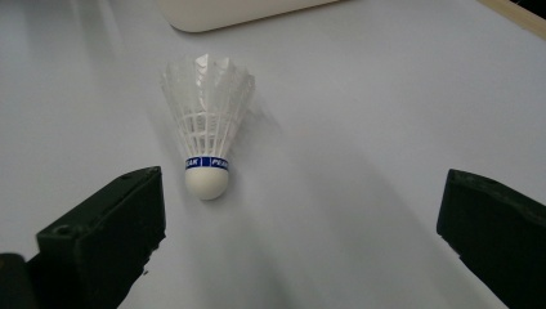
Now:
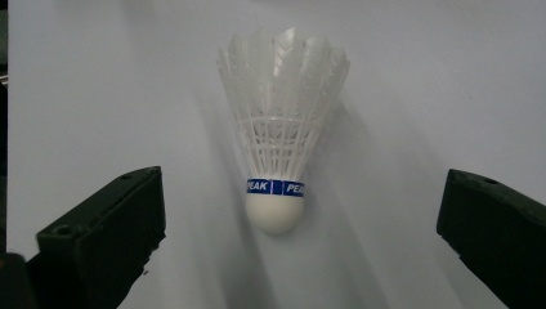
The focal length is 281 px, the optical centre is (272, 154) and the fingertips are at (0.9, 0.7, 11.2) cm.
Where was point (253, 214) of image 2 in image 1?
[189, 183]
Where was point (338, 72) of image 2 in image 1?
[242, 82]
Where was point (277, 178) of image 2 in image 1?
[205, 155]
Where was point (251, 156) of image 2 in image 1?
[187, 143]
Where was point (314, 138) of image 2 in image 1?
[231, 127]
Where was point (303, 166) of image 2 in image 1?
[226, 148]
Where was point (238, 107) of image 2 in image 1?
[175, 110]
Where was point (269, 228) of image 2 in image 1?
[203, 193]
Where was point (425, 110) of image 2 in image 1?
[323, 111]
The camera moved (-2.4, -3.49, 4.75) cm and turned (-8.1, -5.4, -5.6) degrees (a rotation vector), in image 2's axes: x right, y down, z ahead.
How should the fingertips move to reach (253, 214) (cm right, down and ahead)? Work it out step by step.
Same point in image 1: (189, 183)
Lens distortion: small
With the camera's turn undone = (189, 183) rotated by (8.1, 5.4, 5.6) degrees = (217, 136)
Disparity in y = 136 - 214 = -78 px
Pixels from centre = 136 - 154 = -18 px
Depth = (focal length * move down - pixels from centre * move ahead) / disparity = (281 * (-3.49) - (-18) * 4.75) / (-78) = (-980.69 - (-85.5)) / (-78) = -895.19 / (-78) = 11.5 cm
Right of the camera = (x - centre x) * depth / focal length = (253 - 272) * 11.5 / 281 = -0.8 cm
Down from the camera = (y - centre y) * depth / focal length = (214 - 154) * 11.5 / 281 = 2.5 cm
From the fingertips = (right, down, depth) - fingertips = (-0.8, 2.5, 11.5) - (0.9, 0.7, 11.2) = (-1.7, 1.8, 0.3) cm
Is that point where the fingertips would close? no
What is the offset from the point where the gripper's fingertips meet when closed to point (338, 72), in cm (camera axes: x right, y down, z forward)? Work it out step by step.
Same point in image 1: (242, 82)
Lens distortion: small
With the camera's turn undone = (242, 82) rotated by (8.1, 5.4, 5.6) degrees = (277, 37)
Disparity in x = 277 - 338 = -61 px
Pixels from centre = 277 - 272 = 5 px
Depth = (focal length * move right - pixels from centre * move ahead) / disparity = (281 * (-2.4) - 5 * 4.75) / (-61) = (-674.4 - 23.75) / (-61) = -698.15 / (-61) = 11.4 cm
Right of the camera = (x - centre x) * depth / focal length = (338 - 272) * 11.4 / 281 = 2.7 cm
Down from the camera = (y - centre y) * depth / focal length = (72 - 154) * 11.4 / 281 = -3.3 cm
From the fingertips = (right, down, depth) - fingertips = (2.7, -3.3, 11.4) - (0.9, 0.7, 11.2) = (1.8, -4.0, 0.2) cm
Is that point where the fingertips would close? no
